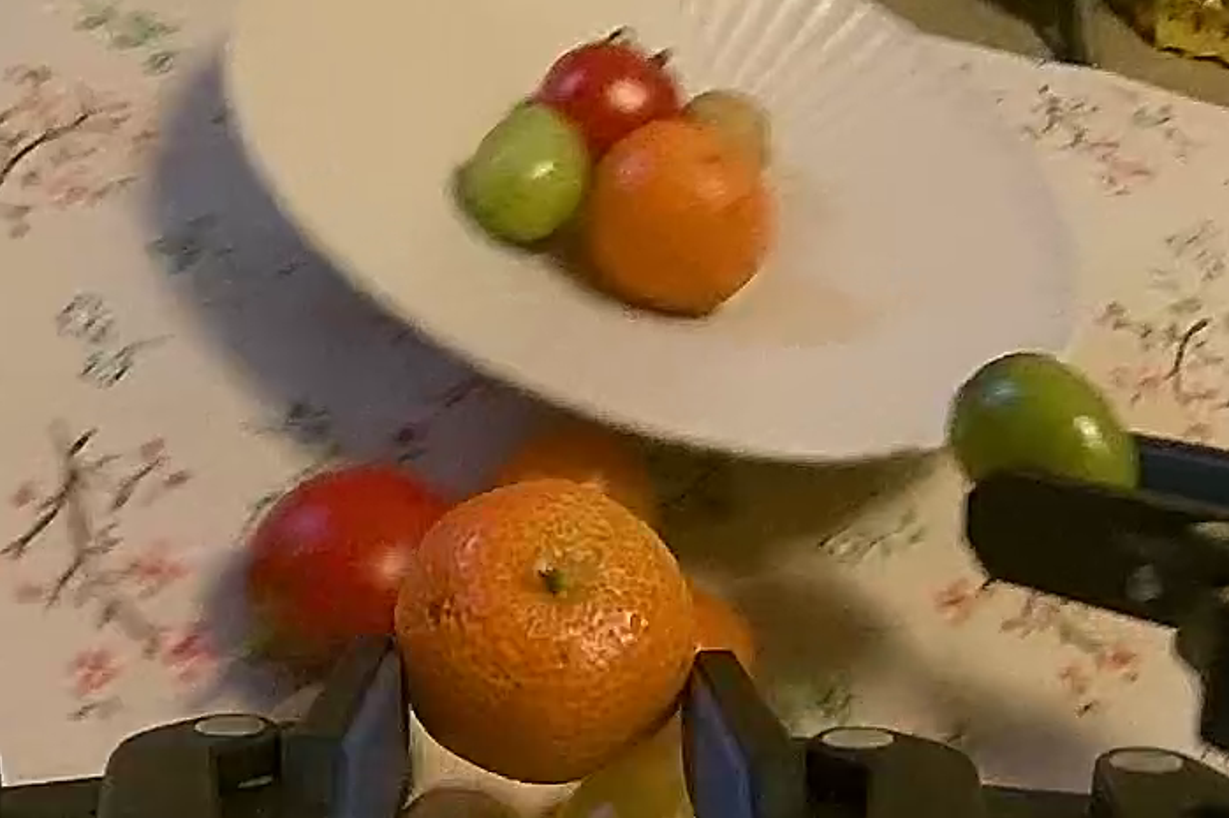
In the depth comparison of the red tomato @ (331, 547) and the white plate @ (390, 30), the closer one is the red tomato.
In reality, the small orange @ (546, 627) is 34 mm wide.
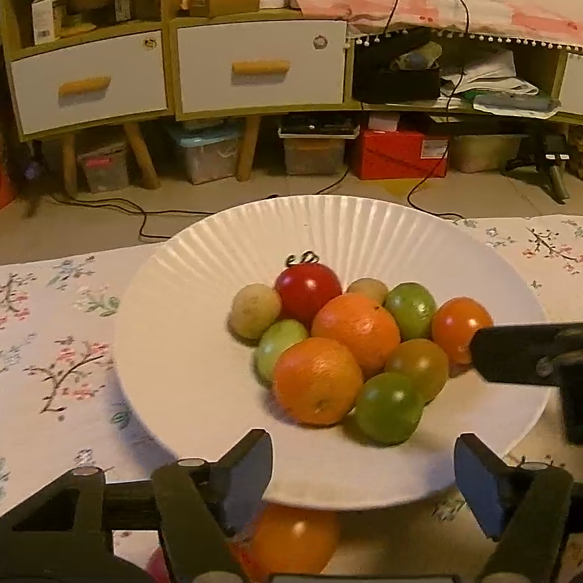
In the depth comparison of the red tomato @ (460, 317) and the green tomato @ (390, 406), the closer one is the green tomato.
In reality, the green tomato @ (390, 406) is 26 mm wide.
